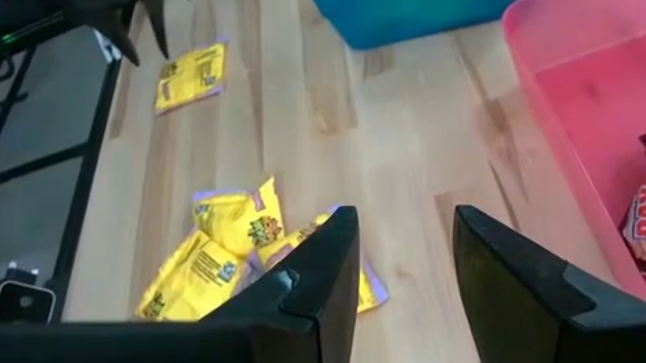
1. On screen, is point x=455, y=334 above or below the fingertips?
In the picture, point x=455, y=334 is below the fingertips.
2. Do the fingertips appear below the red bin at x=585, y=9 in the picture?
Yes.
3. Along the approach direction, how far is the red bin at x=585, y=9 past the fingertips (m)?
About 0.224 meters along the axis.
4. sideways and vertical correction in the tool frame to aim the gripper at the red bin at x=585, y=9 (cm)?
Move the gripper 13.1 centimeters to the right and 4.1 centimeters up.
